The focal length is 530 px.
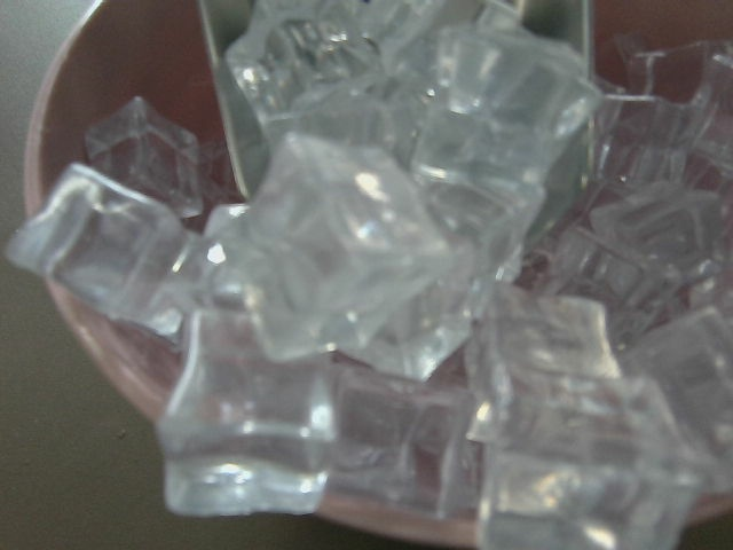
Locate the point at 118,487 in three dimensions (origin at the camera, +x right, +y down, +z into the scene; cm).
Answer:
(-8.2, 6.9, 17.4)

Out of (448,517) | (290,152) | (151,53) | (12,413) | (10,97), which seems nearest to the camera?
(448,517)

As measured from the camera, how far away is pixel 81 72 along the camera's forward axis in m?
0.140

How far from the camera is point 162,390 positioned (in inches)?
3.64

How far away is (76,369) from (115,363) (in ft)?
0.393

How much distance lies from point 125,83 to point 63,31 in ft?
0.580

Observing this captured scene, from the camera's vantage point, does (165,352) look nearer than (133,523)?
Yes

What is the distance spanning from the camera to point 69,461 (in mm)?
178

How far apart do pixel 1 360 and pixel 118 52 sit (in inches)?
4.84

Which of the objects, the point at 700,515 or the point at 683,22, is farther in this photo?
the point at 683,22

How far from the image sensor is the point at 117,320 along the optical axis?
0.106 metres

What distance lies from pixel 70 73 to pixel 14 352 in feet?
0.375

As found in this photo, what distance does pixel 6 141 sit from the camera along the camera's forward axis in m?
0.246

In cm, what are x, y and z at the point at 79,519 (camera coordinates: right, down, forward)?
(-9.2, 7.7, 17.0)

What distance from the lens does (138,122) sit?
0.504ft

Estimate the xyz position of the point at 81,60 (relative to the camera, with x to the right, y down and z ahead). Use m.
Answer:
(-0.075, -0.057, 0.139)

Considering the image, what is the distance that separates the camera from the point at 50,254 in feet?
0.332

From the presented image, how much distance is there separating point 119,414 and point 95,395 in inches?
0.47

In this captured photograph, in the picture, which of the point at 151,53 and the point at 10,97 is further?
the point at 10,97

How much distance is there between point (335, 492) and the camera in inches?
3.53

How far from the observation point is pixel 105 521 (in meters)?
0.169

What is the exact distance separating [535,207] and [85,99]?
121mm

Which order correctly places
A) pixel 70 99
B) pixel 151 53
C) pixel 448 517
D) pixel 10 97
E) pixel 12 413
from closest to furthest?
1. pixel 448 517
2. pixel 70 99
3. pixel 151 53
4. pixel 12 413
5. pixel 10 97
